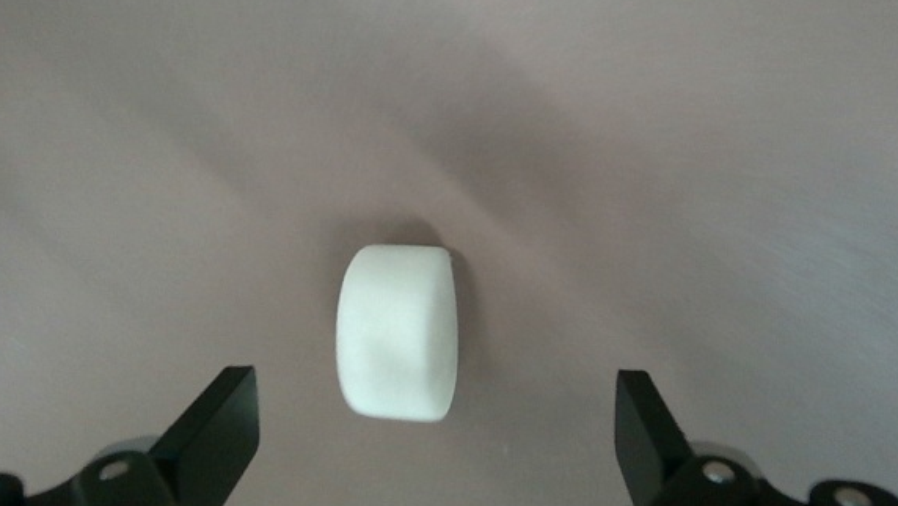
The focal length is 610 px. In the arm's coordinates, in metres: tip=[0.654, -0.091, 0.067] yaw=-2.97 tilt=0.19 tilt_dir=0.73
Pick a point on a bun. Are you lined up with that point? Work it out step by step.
Bun: at (396, 330)
Going straight down, the gripper lands at: (476, 302)
Error right in the image ≈ -0.019 m
Error up in the image ≈ 0.007 m, after correcting for the viewing angle (in raw pixels, the point is below the landing spot)
Image right, in the arm's axes = (cos(yaw), sin(yaw)) = (cos(-2.97), sin(-2.97)) = (-0.985, -0.171)
Image up, in the arm's axes = (-sin(yaw), cos(yaw)) = (0.171, -0.985)
Move = error right · image right + error up · image up = -0.019 · (-0.985, -0.171) + 0.007 · (0.171, -0.985) = (0.020, -0.004) m
Target = tip + move = (0.654, -0.091) + (0.020, -0.004) = (0.674, -0.095) m
Distance to move = √(0.020² + (-0.004)²) = 0.02040 m
Lined up (within 0.02 m)? 0.02040 ≥ 0.02, so no
